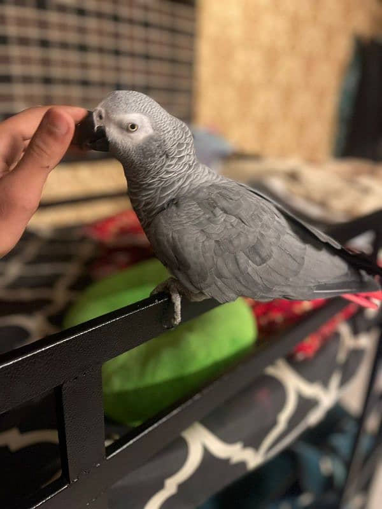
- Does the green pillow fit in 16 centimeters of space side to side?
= No.
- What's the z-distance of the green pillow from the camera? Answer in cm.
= 98.4
